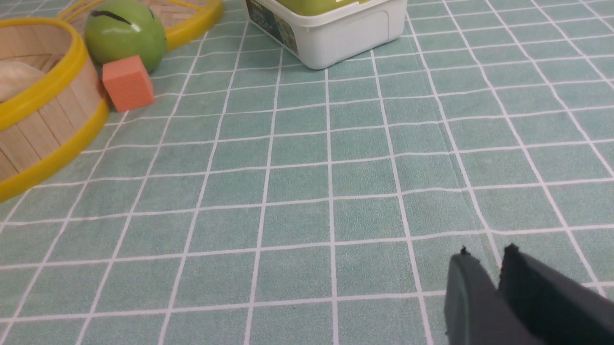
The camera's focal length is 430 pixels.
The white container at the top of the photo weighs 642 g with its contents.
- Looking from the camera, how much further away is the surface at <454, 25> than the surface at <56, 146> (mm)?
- 127 millimetres
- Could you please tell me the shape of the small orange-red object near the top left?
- A cube
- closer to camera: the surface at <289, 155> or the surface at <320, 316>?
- the surface at <320, 316>
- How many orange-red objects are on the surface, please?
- There is one orange-red object on the surface.
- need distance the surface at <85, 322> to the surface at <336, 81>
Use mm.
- 294 millimetres
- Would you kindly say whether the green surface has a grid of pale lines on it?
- Yes, the green surface has a grid of pale lines on it.
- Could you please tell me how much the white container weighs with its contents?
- 642 g
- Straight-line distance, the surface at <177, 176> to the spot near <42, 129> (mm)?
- 113 millimetres
